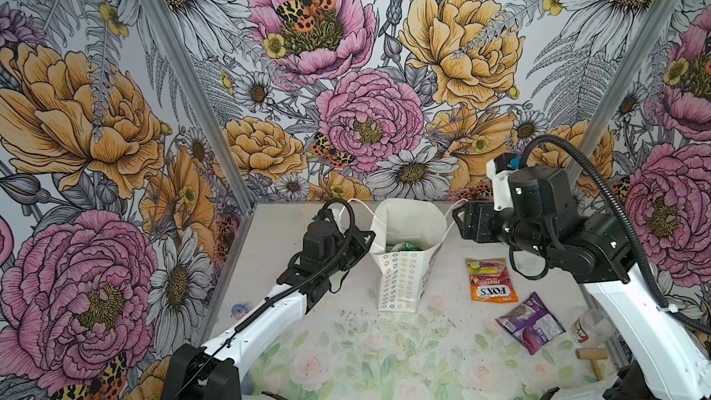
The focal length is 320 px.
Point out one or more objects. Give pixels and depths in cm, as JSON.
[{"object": "purple snack packet", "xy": [531, 323], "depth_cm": 89.2}]
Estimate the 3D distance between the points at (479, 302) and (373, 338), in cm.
33.4
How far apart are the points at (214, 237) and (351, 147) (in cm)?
53.4
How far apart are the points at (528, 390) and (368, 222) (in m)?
0.588
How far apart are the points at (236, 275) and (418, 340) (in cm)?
61.2
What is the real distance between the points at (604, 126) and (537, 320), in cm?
62.6
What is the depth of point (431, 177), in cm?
118.9
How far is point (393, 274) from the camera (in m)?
0.816
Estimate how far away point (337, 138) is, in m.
1.059
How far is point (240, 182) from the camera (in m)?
1.174
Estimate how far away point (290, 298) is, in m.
0.562
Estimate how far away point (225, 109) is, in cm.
98.1
